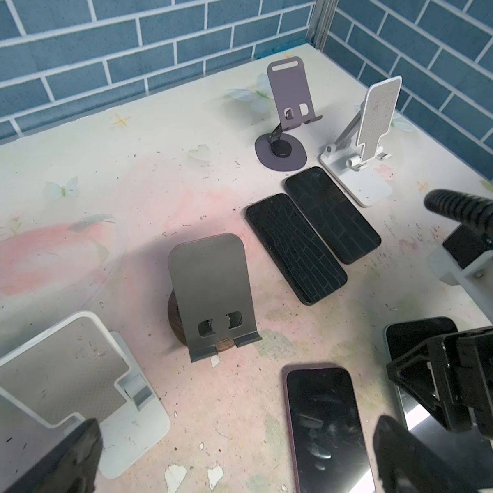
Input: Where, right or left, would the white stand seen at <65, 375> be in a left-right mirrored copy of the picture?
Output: Right
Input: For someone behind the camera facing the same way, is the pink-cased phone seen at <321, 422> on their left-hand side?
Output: No
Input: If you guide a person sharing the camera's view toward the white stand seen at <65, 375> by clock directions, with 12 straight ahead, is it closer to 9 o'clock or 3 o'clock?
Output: 9 o'clock
